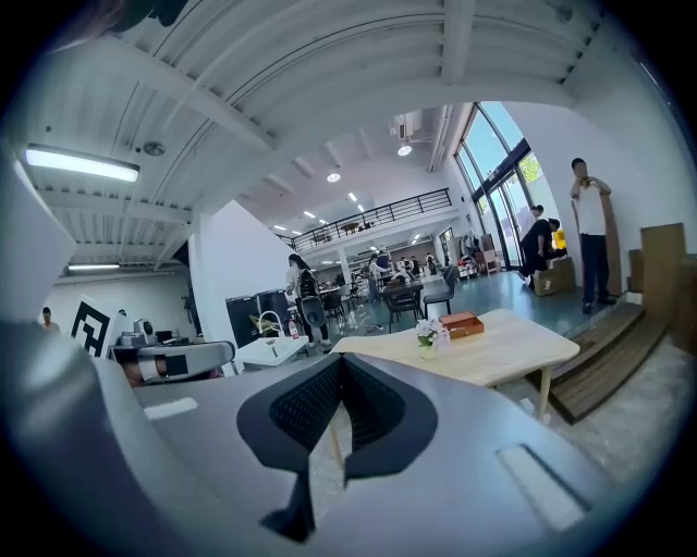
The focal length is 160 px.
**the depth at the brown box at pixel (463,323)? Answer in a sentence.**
The brown box at pixel (463,323) has a depth from the camera of 0.9 m.

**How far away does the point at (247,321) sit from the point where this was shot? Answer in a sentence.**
Measured from the camera, the point at (247,321) is 2.5 m away.

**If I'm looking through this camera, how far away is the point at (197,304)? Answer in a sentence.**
The point at (197,304) lies at roughly 2.2 m from the camera.

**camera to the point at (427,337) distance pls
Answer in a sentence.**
From where the picture was taken, the point at (427,337) is about 0.8 m away.

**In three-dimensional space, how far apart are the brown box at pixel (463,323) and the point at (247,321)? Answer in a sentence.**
The distance from the brown box at pixel (463,323) to the point at (247,321) is 2.9 m.

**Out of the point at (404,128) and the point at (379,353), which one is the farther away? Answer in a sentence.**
Given the point at (404,128) and the point at (379,353), the farther one from the lens is the point at (404,128).

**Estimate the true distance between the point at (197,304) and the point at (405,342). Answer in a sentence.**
The point at (405,342) lies at a distance from the point at (197,304) of about 3.2 m.

